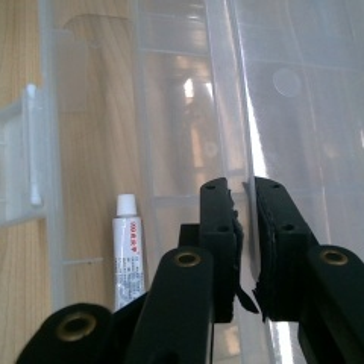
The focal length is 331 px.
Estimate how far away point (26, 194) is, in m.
0.16
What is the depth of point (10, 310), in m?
0.22
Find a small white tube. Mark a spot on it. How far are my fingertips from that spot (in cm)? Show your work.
Where the fingertips would meet: at (237, 201), depth: about 11.2 cm
Small white tube: at (128, 252), depth: about 23.8 cm
Ahead = object depth - fingertip depth = 23.8 - 11.2 = 12.6 cm
Right of the fingertips: about -6.9 cm
Down from the fingertips: about 4.4 cm
Straight-line distance = sqrt(ahead^2 + right^2 + down^2) = sqrt(12.6^2 + (-6.9)^2 + 4.4^2) = 15.0 cm
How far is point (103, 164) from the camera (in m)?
0.27
